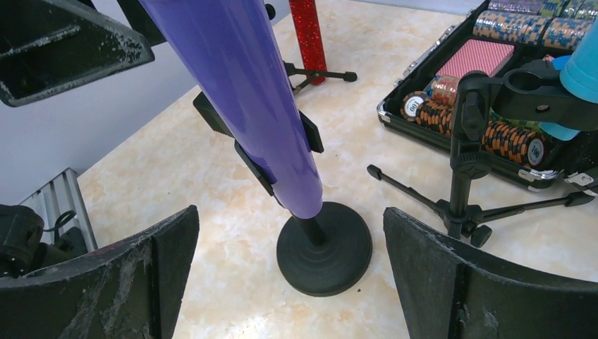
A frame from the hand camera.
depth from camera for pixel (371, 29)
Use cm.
About 59.4 cm from the camera.

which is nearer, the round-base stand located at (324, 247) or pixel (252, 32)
Pixel (252, 32) is nearer the lens.

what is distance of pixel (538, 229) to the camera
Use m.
0.288 m, roughly.

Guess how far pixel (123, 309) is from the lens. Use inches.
Roughly 3.3 in.

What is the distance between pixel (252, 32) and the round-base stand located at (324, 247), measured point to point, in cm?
They're about 26.9 cm apart.

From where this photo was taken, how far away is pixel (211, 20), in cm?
The depth is 9.1 cm.

